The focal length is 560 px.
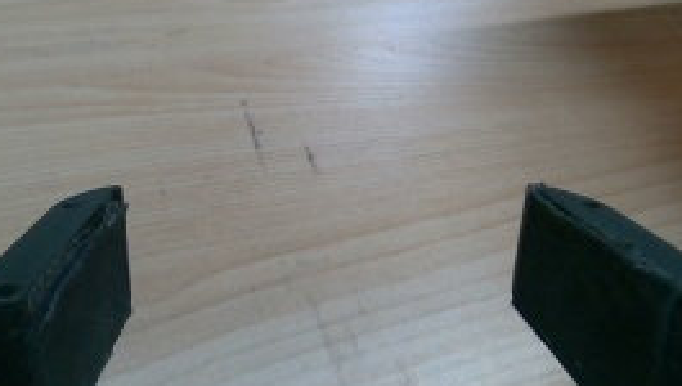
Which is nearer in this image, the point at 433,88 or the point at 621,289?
the point at 621,289

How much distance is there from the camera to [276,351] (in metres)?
0.183

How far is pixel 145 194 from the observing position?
21.0 centimetres

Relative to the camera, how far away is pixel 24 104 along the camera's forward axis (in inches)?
8.88

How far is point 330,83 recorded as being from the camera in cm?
27.1

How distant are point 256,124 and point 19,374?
18.9 cm

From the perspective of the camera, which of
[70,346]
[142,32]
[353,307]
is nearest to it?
[70,346]

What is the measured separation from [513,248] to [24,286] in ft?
0.647

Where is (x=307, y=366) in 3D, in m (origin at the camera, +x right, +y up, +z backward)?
(-0.011, -0.056, -0.182)

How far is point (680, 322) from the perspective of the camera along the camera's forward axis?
72mm

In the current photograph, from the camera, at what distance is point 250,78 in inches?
10.34

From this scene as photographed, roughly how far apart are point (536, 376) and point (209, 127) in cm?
15.7

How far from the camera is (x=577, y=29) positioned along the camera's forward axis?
0.340 meters

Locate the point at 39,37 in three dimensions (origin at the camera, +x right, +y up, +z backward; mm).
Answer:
(-146, 76, -253)

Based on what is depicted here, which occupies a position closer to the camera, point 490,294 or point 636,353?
point 636,353

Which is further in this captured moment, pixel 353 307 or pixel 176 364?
pixel 353 307

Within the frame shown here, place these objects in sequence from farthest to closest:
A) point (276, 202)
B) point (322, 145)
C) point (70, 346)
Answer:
point (322, 145) > point (276, 202) > point (70, 346)

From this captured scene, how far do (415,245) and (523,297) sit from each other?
0.384 feet

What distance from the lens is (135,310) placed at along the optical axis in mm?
181

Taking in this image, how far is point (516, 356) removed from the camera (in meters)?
0.200

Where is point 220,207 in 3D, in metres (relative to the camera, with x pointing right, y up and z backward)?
(-0.047, -0.005, -0.213)

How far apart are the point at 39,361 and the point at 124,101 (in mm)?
195
